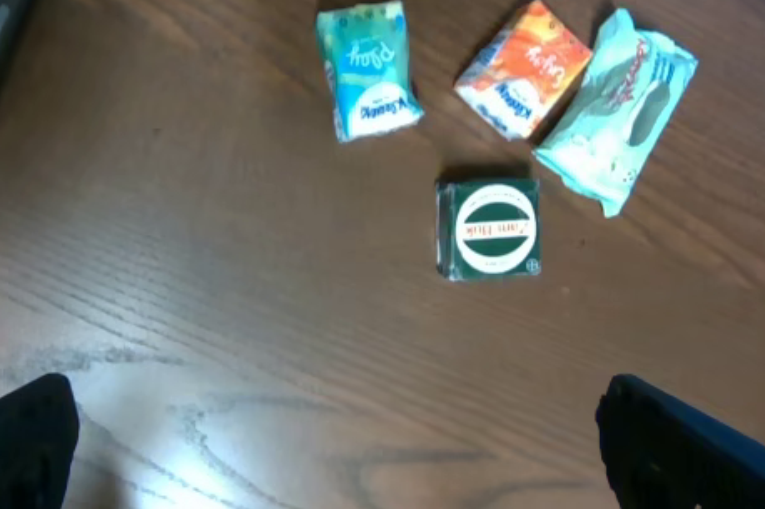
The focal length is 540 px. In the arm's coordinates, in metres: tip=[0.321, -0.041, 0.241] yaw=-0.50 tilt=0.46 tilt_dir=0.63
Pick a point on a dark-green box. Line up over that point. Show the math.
Dark-green box: at (486, 207)
Where the gripper would land: (248, 253)
Gap right in the image ≈ 0.146 m
Gap up in the image ≈ 0.029 m
Image right, in the arm's axes = (cos(yaw), sin(yaw)) = (cos(-0.50), sin(-0.50)) = (0.878, -0.479)
Image up, in the arm's axes = (-sin(yaw), cos(yaw)) = (0.479, 0.878)
Move = gap right * image right + gap up * image up = 0.146 * (0.878, -0.479) + 0.029 * (0.479, 0.878) = (0.142, -0.044) m
New position = tip + move = (0.321, -0.041) + (0.142, -0.044) = (0.463, -0.085) m
Length of the move = sqrt(0.142^2 + (-0.044)^2) = 0.149 m
Lined up before moving (within 0.02 m)? 0.149 >= 0.02, so no
